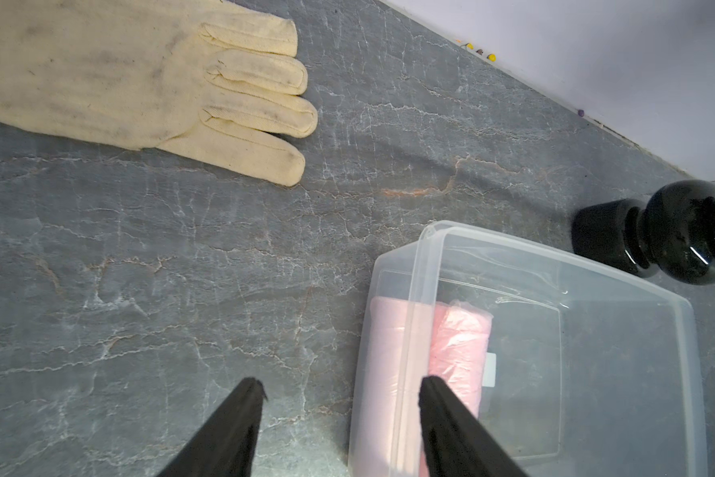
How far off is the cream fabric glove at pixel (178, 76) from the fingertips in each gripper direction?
Left 114 millimeters, up 98 millimeters, forward 164 millimeters.
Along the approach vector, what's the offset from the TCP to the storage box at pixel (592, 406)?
138 millimeters.
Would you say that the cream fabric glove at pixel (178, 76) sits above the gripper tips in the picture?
Yes.
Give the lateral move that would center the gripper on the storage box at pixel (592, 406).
Right 304 millimeters.
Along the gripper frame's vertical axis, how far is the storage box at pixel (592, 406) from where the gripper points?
Down 223 millimeters.
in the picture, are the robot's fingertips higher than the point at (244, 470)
Yes.
